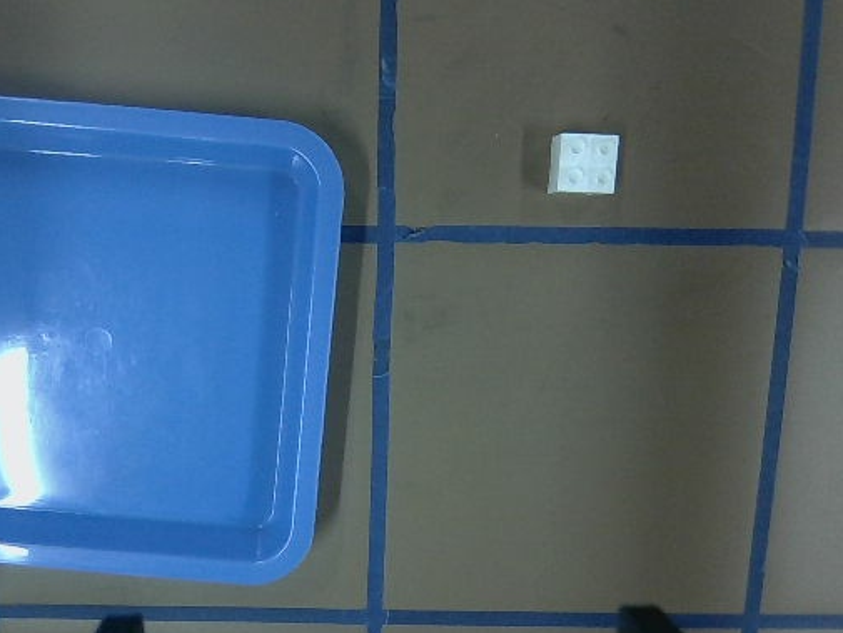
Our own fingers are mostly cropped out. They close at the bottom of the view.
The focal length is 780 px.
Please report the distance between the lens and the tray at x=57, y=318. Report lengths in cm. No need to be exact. 47
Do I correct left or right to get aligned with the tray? left
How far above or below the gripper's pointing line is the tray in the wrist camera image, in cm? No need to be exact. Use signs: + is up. 4
